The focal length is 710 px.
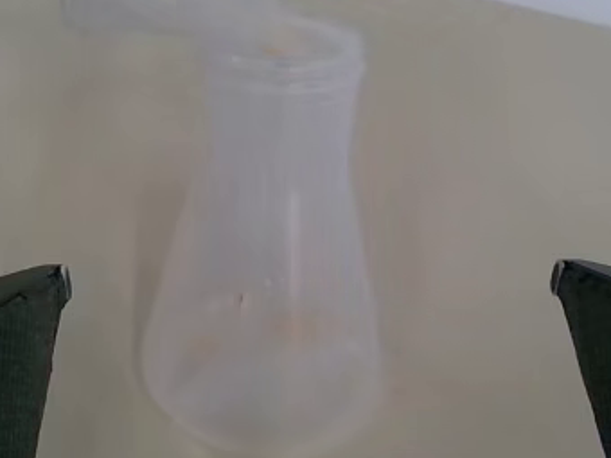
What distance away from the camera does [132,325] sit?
23.5 centimetres

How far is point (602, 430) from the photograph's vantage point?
0.296 feet

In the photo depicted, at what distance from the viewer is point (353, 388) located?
22.1 centimetres

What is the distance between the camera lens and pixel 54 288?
100 millimetres

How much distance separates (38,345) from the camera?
8.9cm

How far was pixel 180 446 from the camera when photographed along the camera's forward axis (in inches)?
8.07

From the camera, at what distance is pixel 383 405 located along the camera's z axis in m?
0.218

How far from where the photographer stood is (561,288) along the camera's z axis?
0.105m

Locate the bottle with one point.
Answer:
(259, 279)
